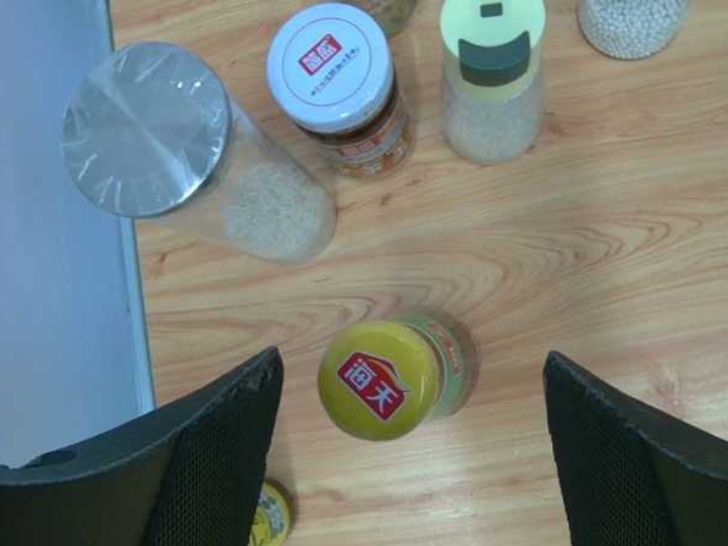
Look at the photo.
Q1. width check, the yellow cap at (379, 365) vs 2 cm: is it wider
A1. Yes

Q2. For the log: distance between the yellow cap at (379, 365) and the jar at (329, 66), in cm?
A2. It's about 17.3 cm.

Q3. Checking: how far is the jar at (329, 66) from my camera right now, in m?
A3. I'd estimate 0.252 m.

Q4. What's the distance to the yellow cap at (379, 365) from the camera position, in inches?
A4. About 5.5 in.

